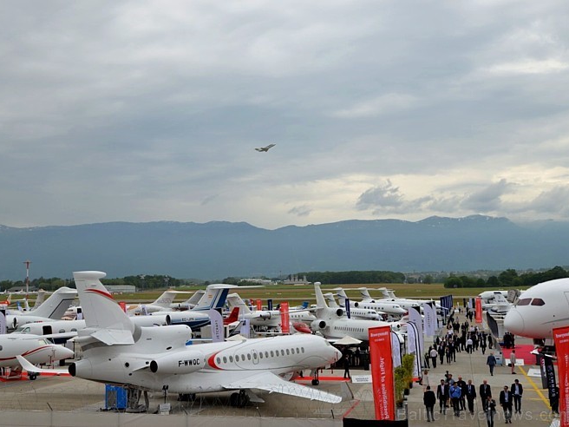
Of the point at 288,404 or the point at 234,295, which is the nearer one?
the point at 288,404

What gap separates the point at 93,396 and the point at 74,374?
243 inches

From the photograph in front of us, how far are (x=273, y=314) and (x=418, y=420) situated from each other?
38.9m

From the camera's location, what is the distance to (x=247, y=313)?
64.2 m

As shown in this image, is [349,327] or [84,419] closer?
[84,419]

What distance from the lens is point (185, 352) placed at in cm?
2463

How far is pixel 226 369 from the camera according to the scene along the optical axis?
25732 millimetres

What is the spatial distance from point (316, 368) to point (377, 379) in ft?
39.2

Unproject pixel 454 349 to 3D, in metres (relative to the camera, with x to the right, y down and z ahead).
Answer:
(11.16, 8.90, 40.98)

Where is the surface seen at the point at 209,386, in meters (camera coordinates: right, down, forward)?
(-3.04, 7.02, 25.12)

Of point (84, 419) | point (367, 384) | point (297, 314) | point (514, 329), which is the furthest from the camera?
point (297, 314)

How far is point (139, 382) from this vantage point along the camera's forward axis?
941 inches

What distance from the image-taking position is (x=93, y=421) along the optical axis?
17568mm

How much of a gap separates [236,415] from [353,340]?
1633 centimetres

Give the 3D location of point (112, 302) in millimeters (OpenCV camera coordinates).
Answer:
(-6665, 3448, 23918)

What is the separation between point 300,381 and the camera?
1279 inches

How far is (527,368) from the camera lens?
36448mm

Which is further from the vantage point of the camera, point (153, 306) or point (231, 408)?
point (153, 306)

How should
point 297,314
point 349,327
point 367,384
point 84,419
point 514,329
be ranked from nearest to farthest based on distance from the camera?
point 84,419, point 514,329, point 367,384, point 349,327, point 297,314

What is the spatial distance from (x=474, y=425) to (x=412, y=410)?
3274 millimetres

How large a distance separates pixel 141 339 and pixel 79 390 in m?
8.24

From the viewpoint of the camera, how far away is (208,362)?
2537 centimetres

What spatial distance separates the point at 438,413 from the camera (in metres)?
24.2
